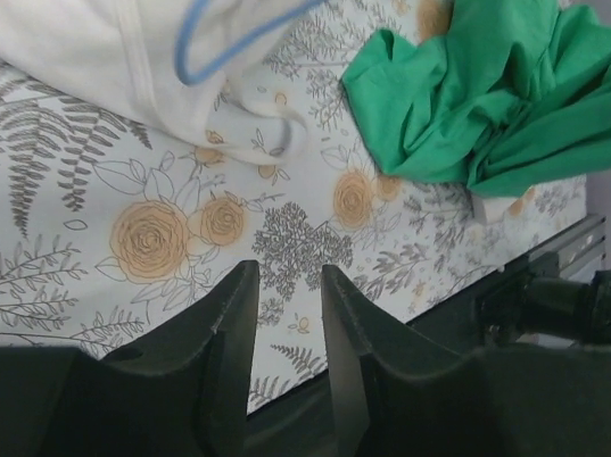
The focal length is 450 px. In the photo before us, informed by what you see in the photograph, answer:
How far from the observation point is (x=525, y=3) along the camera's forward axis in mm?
332

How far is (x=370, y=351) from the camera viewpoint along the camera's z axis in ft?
0.253

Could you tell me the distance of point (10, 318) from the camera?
17.8 cm

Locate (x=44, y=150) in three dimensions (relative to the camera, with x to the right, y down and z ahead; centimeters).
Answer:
(-10.9, -3.3, 18.2)

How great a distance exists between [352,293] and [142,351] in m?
0.055

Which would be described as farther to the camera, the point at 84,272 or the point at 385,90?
the point at 385,90

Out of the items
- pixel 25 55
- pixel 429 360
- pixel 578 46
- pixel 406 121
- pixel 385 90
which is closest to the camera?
pixel 429 360

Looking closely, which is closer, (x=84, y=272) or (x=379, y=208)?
(x=84, y=272)

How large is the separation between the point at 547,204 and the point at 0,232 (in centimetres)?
56.2

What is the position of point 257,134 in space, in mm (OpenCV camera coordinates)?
(-27, -54, 255)

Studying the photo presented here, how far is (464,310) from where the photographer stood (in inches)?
16.93

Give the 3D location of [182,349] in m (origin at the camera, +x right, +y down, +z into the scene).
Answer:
(-0.021, 0.021, 0.077)

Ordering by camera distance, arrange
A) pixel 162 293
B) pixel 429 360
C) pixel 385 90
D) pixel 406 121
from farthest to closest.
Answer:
pixel 406 121
pixel 385 90
pixel 162 293
pixel 429 360

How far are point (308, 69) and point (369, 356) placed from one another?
23.7 cm

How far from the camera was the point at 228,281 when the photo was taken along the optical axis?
4.80 inches

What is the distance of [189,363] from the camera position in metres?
0.067

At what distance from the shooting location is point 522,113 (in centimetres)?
37.2

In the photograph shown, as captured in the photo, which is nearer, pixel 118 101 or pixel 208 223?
pixel 118 101

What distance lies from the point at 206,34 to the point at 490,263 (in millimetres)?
358

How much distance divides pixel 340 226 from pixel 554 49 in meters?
0.304

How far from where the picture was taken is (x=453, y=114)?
349 mm

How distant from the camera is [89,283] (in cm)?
19.8

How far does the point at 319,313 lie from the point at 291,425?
2.91 inches
